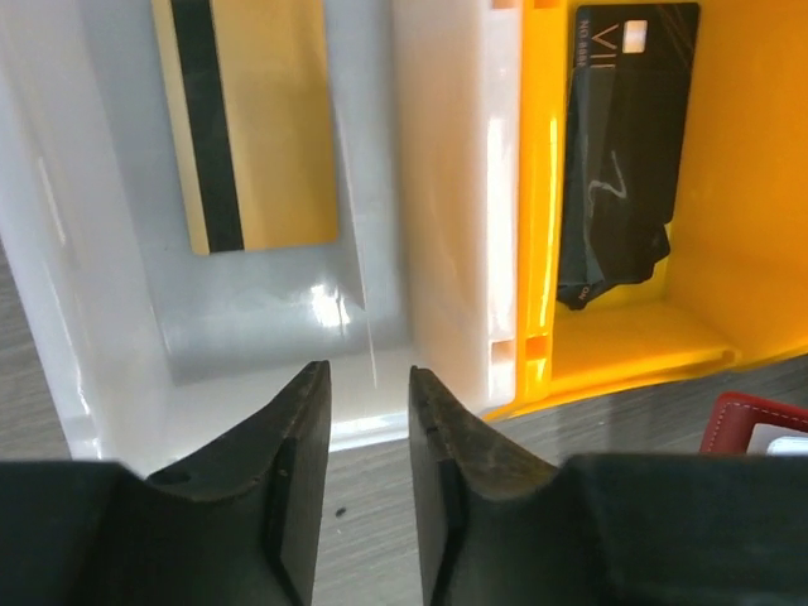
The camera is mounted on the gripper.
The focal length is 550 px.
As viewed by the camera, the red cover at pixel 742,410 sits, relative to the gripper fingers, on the right.
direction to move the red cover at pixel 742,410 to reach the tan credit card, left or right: left
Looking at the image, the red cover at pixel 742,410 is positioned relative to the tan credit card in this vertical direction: down.
